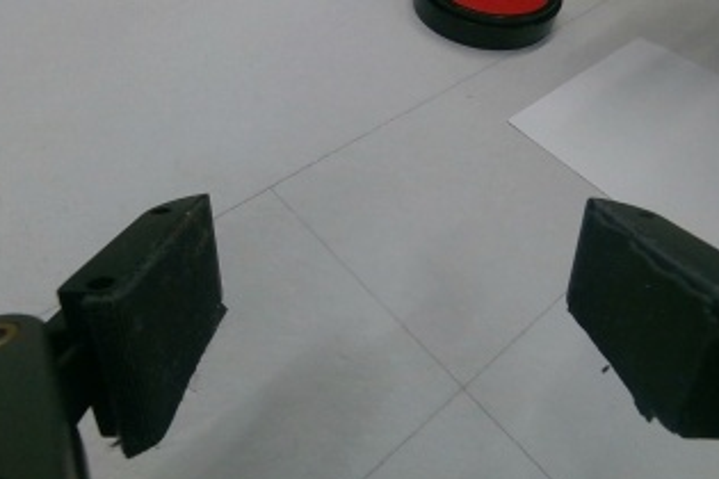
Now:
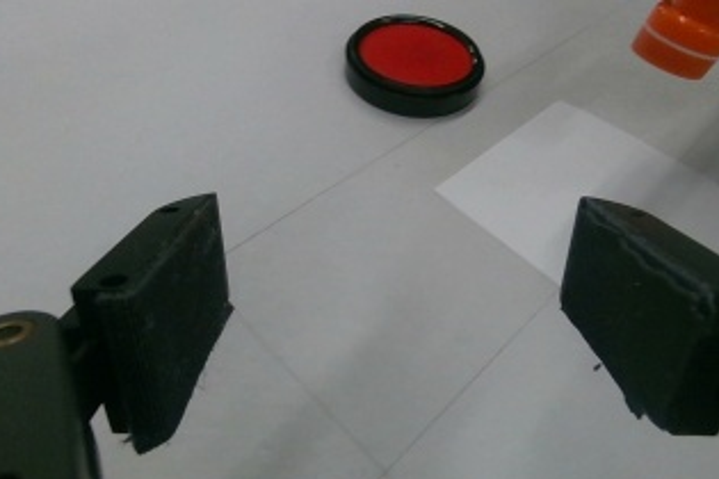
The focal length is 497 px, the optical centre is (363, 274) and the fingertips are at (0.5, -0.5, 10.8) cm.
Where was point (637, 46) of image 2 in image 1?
out of view
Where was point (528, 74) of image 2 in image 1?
[608, 7]
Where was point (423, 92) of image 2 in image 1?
[498, 21]
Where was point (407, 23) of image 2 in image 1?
out of view
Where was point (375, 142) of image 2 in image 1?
[445, 72]
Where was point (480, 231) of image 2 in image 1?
[557, 163]
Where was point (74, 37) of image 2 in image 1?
out of view
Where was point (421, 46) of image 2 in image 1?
out of view
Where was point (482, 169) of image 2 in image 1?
[560, 102]
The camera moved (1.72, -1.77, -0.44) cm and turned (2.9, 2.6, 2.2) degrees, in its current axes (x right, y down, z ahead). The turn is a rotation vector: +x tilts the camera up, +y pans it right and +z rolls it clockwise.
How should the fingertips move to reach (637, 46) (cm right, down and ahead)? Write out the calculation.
Same point in image 1: out of view, so can't triangulate
Estimated depth ≈ 16.5 cm
Right of the camera ≈ 9.2 cm
Down from the camera ≈ -7.7 cm
From the fingertips = (right, down, depth) - fingertips = (9.2, -7.7, 16.5) - (0.5, -0.5, 10.8) = (8.7, -7.2, 5.7) cm
Would closing now pinch that exact spot? no
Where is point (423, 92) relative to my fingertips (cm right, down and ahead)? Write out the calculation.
Same point in image 1: (498, 21)
Lens distortion: small
With the camera's turn undone = (498, 21) rotated by (-2.9, -2.6, -2.2) degrees = (462, 50)
Disparity in y = 50 - 92 = -42 px
Pixels from centre = 50 - 274 = -224 px
Depth = (focal length * move down - pixels from centre * move ahead) / disparity = (497 * (-1.77) - (-224) * (-0.44)) / (-42) = (-879.69 - 98.56) / (-42) = -978.25 / (-42) = 23.3 cm
Right of the camera = (x - centre x) * depth / focal length = (423 - 363) * 23.3 / 497 = 2.8 cm
Down from the camera = (y - centre y) * depth / focal length = (92 - 274) * 23.3 / 497 = -8.5 cm
From the fingertips = (right, down, depth) - fingertips = (2.8, -8.5, 23.3) - (0.5, -0.5, 10.8) = (2.3, -8.0, 12.5) cm
Would closing now pinch that exact spot? no
